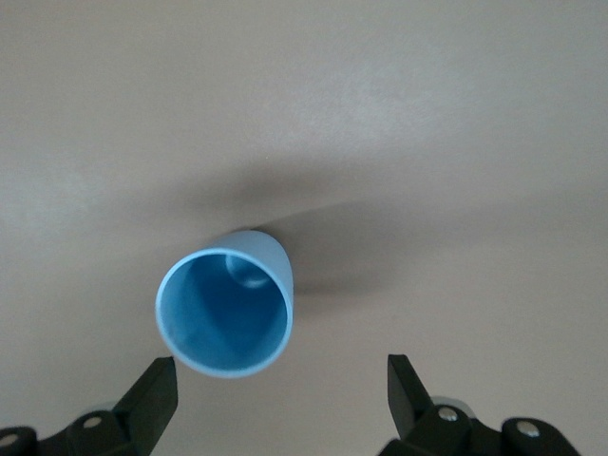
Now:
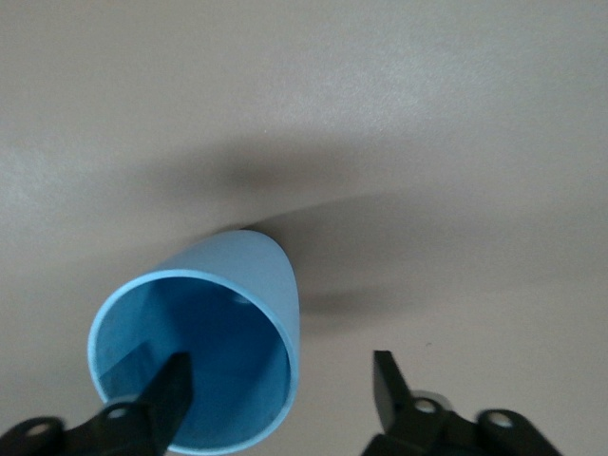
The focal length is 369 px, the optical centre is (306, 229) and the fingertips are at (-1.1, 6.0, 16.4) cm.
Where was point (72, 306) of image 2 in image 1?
[119, 294]
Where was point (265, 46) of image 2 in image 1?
[267, 96]
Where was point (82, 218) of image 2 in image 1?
[128, 224]
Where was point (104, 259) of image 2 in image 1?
[145, 255]
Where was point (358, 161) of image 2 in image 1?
[344, 175]
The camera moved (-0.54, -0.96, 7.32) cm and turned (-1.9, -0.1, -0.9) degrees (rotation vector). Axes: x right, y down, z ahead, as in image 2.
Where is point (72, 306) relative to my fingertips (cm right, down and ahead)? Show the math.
Same point in image 1: (119, 294)
Lens distortion: small
With the camera's turn undone = (119, 294) rotated by (1.9, 0.1, 0.9) degrees = (120, 278)
Disparity in x = 120 - 72 = 48 px
Pixels from centre = 120 - 306 = -186 px
Depth = (focal length * move right - pixels from centre * move ahead) / disparity = (369 * (-0.54) - (-186) * 7.32) / 48 = (-199.26 - (-1361.52)) / 48 = 1162.26 / 48 = 24.2 cm
Right of the camera: about -15.5 cm
Down from the camera: about 5.1 cm
Offset = (right, down, depth) - fingertips = (-15.5, 5.1, 24.2) - (-1.1, 6.0, 16.4) = (-14.4, -0.9, 7.8) cm
Between the fingers? no
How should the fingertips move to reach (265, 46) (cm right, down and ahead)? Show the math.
Same point in image 1: (267, 96)
Lens distortion: small
With the camera's turn undone = (267, 96) rotated by (1.9, 0.1, 0.9) degrees = (269, 81)
Disparity in y = 81 - 46 = 35 px
Pixels from centre = 81 - 229 = -148 px
Depth = (focal length * move down - pixels from centre * move ahead) / disparity = (369 * (-0.96) - (-148) * 7.32) / 35 = (-354.24 - (-1083.36)) / 35 = 729.12 / 35 = 20.8 cm
Right of the camera = (x - centre x) * depth / focal length = (265 - 306) * 20.8 / 369 = -2.3 cm
Down from the camera = (y - centre y) * depth / focal length = (46 - 229) * 20.8 / 369 = -10.3 cm
Offset = (right, down, depth) - fingertips = (-2.3, -10.3, 20.8) - (-1.1, 6.0, 16.4) = (-1.2, -16.3, 4.4) cm
Between the fingers? no
